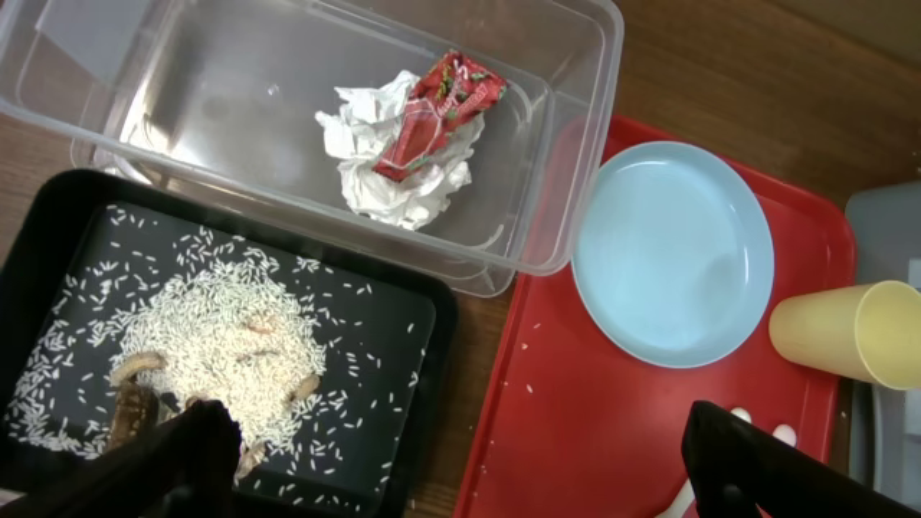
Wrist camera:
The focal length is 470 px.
Measured from the camera, the plate at pixel (x=672, y=259) is 394 millimetres away.
To fit around the red wrapper at pixel (x=458, y=91), the fingers should spread 41 millimetres.
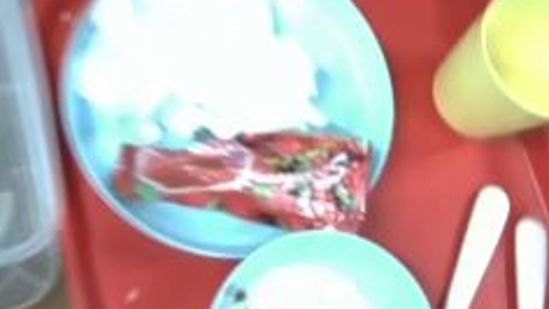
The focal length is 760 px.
Measured from the camera, the pale blue plate at pixel (x=322, y=17) is 466 millimetres away.
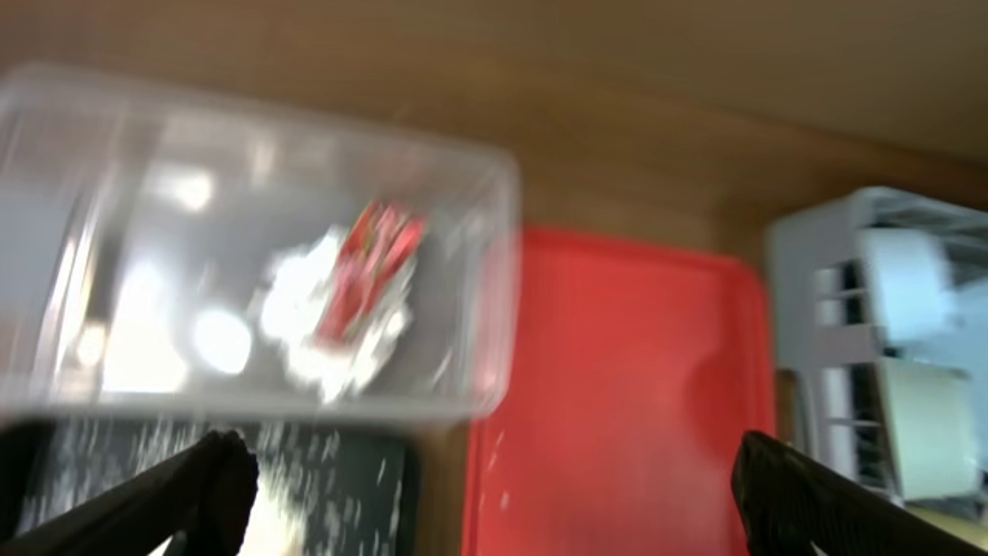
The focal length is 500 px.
Measured from the camera, the red wrapper at pixel (x=389, y=230) is 411 millimetres away.
